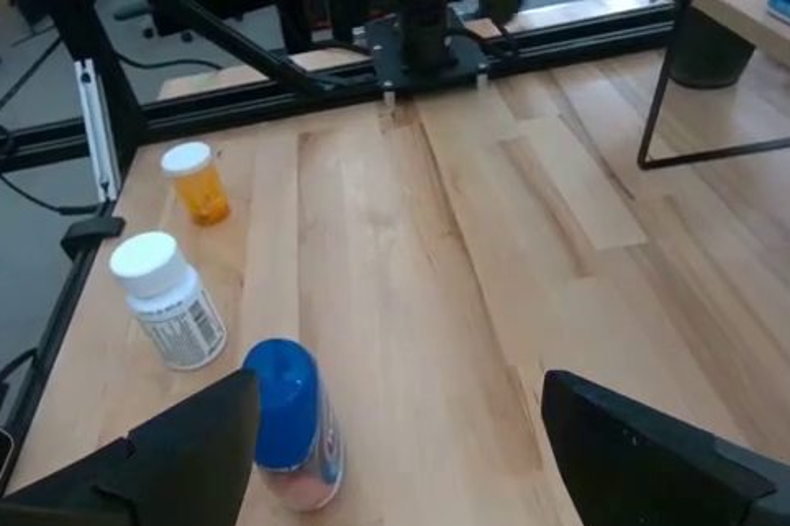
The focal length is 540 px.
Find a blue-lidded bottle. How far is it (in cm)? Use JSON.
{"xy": [300, 441], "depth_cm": 24.9}
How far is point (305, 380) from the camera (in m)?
0.254
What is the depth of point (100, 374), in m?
0.396
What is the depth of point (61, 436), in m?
0.362
